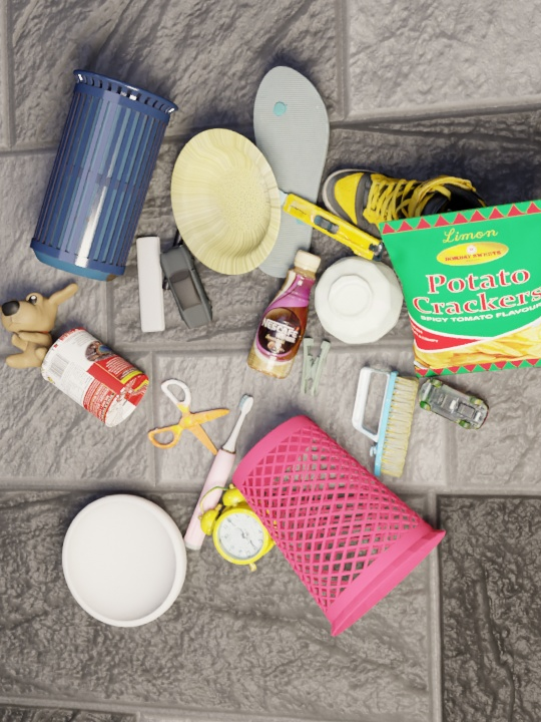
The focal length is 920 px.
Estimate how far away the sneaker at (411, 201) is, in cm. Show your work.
Opposite edges: (321, 191), (485, 204)
Actual size across the view ≈ 20.2 cm
Size in the image = √((485 - 321)² + (204 - 191)²) = 165 px
Distance = focal length · actual size / size in the image = 920 · 20.2 / 165 = 112.6 cm
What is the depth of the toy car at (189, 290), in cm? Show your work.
Opposite edges: (170, 247), (200, 326)
Actual size across the view ≈ 11.4 cm
Size in the image = √((200 - 170)² + (326 - 247)²) = 85 px
Distance = focal length · actual size / size in the image = 920 · 11.4 / 85 = 123.4 cm
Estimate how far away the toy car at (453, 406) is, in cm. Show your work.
Opposite edges: (419, 388), (485, 419)
Actual size across the view ≈ 9.3 cm
Size in the image = √((485 - 419)² + (419 - 388)²) = 73 px
Distance = focal length · actual size / size in the image = 920 · 9.3 / 73 = 117.2 cm
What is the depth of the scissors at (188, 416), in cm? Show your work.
Opposite edges: (148, 432), (217, 452)
Actual size across the view ≈ 9.8 cm
Size in the image = √((217 - 148)² + (452 - 432)²) = 72 px
Distance = focal length · actual size / size in the image = 920 · 9.8 / 72 = 125.2 cm
